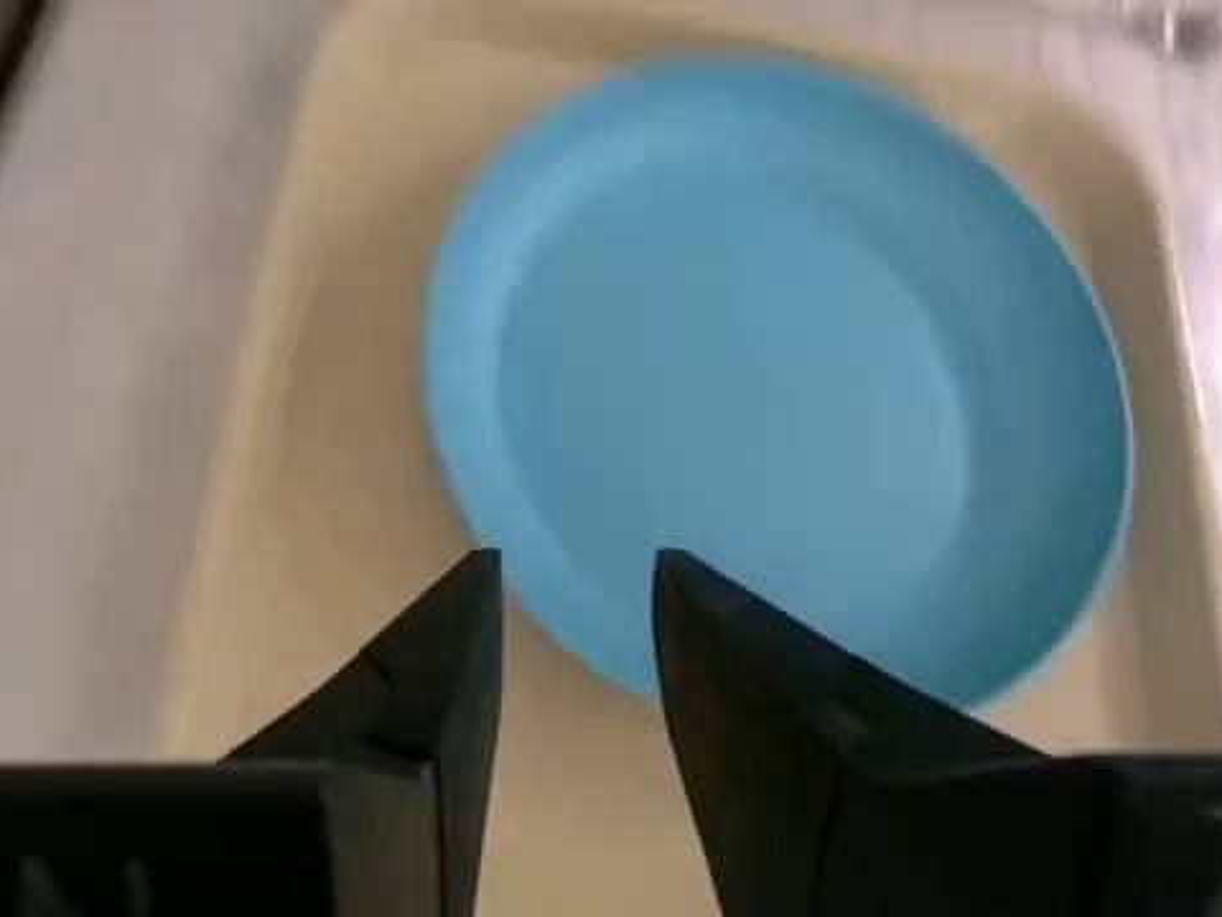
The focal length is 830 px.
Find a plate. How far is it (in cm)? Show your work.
Position in the image: (772, 368)
Edge pixels: (427, 365), (1124, 393)
Apparent size = √((1124 - 427)² + (393 - 365)²) = 698 px
Actual size ≈ 25.3 cm
Depth = focal length · actual size / apparent size = 830 · 25.3 / 698 = 30.1 cm
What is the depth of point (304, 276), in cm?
31.4
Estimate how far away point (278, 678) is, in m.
0.269
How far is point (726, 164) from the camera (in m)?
0.338
